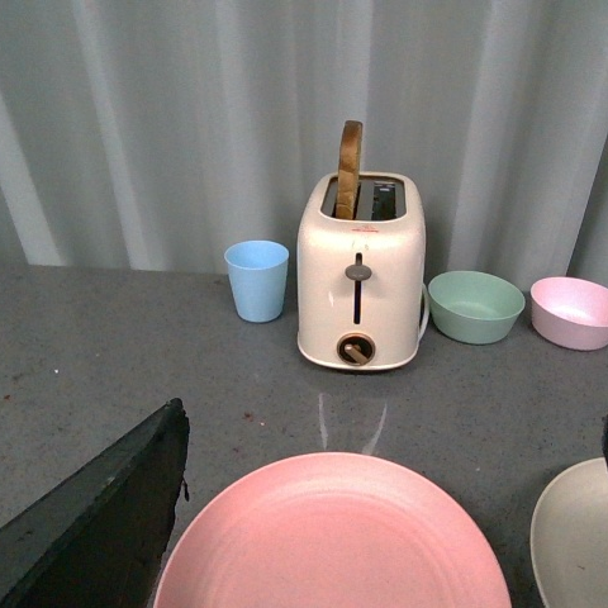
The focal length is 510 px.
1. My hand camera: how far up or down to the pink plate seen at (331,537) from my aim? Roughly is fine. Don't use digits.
down by twenty-eight centimetres
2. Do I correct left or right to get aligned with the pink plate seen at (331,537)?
left
